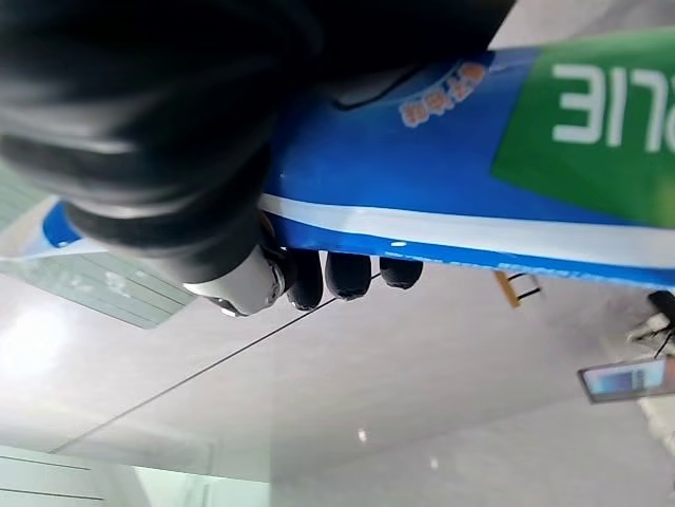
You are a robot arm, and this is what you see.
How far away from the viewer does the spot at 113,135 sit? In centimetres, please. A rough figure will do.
~5cm
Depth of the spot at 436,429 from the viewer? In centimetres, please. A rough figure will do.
~127cm
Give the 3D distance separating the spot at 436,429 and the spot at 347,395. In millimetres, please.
~492mm
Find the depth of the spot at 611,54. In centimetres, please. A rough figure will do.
~6cm
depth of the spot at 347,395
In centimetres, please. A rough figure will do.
~102cm
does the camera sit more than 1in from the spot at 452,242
Yes
